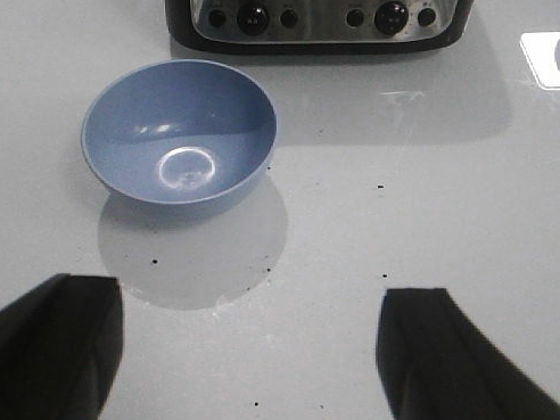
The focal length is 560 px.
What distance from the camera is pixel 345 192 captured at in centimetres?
42.2

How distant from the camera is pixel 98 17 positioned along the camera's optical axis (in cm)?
53.7

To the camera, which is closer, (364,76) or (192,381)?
(192,381)

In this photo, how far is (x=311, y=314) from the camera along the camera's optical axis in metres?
0.364

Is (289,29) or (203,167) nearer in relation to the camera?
(203,167)

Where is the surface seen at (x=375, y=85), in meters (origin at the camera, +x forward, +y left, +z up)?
(0.492, -0.084, 0.109)

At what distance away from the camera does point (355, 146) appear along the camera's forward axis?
17.71 inches

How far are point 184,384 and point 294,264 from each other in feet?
0.347

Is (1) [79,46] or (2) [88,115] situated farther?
(1) [79,46]

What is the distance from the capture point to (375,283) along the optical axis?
379 mm

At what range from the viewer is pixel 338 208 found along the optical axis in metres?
0.414

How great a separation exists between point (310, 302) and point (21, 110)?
0.959 feet

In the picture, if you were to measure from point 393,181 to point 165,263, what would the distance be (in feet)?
0.596

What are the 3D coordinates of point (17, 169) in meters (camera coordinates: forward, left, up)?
(0.425, 0.203, 0.032)

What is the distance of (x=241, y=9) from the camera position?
0.457 meters

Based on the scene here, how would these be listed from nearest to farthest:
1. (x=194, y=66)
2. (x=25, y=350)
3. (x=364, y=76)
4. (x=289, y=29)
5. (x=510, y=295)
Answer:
(x=25, y=350) → (x=510, y=295) → (x=194, y=66) → (x=289, y=29) → (x=364, y=76)

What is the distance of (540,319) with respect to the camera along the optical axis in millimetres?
368

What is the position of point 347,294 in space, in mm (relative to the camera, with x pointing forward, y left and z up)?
(374, -45, -56)

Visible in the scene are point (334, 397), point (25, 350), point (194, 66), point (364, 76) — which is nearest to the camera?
point (25, 350)

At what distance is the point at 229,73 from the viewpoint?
16.21 inches

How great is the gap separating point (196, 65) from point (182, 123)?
1.89 inches

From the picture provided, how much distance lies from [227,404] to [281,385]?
34 millimetres

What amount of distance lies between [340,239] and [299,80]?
0.168 m
